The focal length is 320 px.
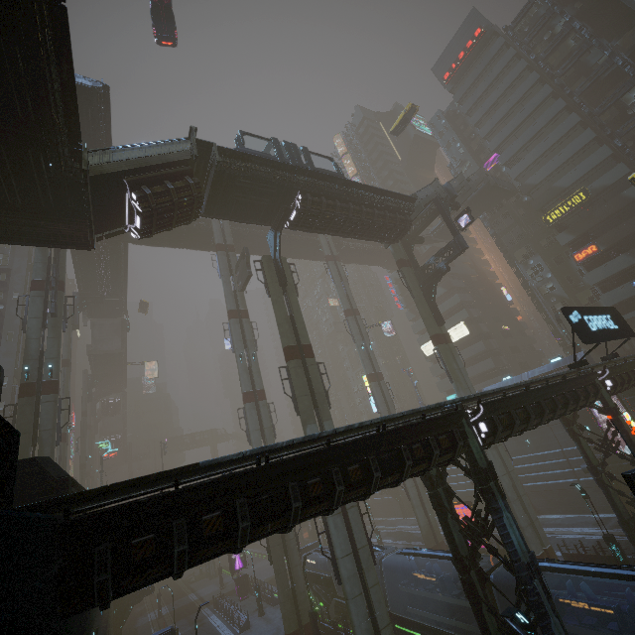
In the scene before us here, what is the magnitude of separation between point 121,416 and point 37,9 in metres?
87.2

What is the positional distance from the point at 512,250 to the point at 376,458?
1887 inches

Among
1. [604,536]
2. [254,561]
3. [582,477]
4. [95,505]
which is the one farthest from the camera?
[254,561]

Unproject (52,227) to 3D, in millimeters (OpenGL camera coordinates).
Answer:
(-13558, 4587, -16219)

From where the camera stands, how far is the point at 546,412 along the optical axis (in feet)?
48.6

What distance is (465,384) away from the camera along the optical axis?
95.5ft

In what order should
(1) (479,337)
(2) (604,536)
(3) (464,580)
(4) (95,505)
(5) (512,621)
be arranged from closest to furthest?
(4) (95,505) → (5) (512,621) → (3) (464,580) → (2) (604,536) → (1) (479,337)

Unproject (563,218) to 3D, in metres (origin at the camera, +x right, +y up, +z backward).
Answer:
(31.16, 12.52, -40.28)

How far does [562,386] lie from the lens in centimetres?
1644

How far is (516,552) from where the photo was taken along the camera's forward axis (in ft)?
35.4

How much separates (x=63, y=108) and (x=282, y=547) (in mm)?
30525

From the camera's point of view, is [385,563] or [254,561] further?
[254,561]

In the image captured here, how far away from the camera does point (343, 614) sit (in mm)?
24078

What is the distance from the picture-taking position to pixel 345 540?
17766mm

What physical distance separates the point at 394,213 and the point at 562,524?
110ft

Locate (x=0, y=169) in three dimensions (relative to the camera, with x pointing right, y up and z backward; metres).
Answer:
(-13.63, 6.38, -13.66)

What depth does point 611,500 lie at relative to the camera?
748 inches

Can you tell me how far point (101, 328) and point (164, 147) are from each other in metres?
45.3

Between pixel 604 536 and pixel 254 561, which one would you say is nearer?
pixel 604 536

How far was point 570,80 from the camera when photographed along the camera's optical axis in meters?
41.7

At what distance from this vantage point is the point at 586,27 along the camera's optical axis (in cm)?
3841

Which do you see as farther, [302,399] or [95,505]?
[302,399]

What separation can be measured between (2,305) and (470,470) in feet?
182
